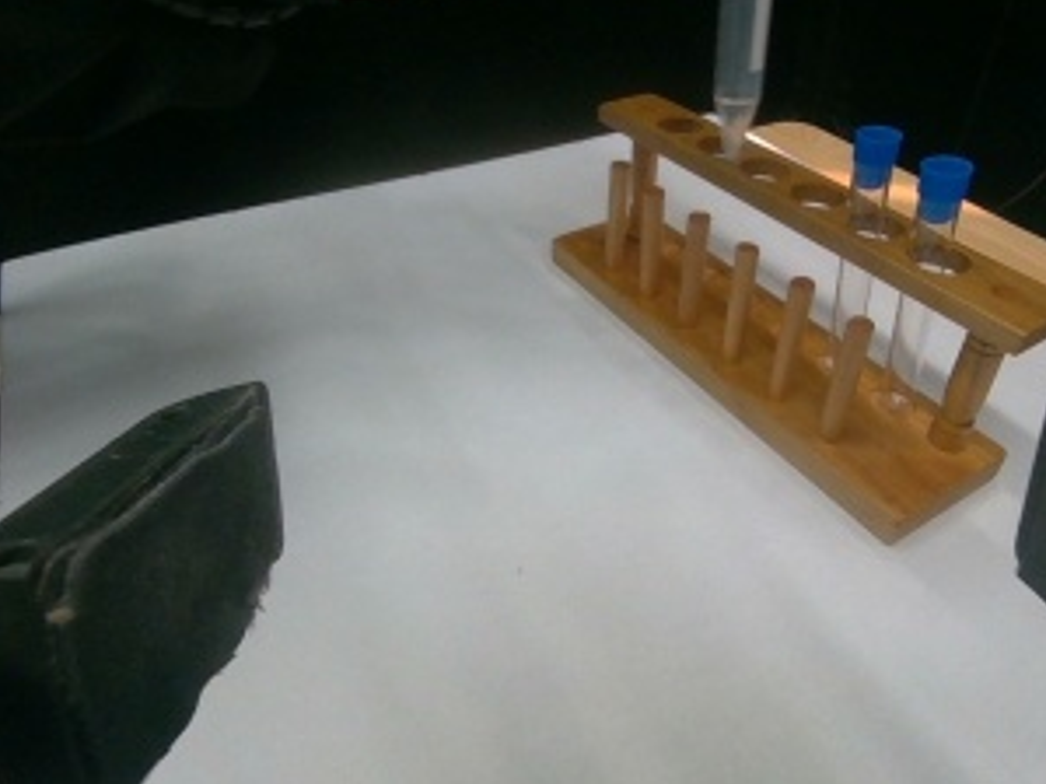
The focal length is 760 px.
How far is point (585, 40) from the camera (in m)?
1.245
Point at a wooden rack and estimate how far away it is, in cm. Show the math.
Location: (897, 463)
Opposite edges: (737, 415), (845, 198)
Apparent size = √((845 − 737)² + (415 − 198)²) = 242 px
Physical size ≈ 10.0 cm
Distance = focal length × physical size / apparent size = 760 × 10.0 / 242 = 31.4 cm
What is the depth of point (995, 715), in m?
0.233
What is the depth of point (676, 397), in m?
0.348
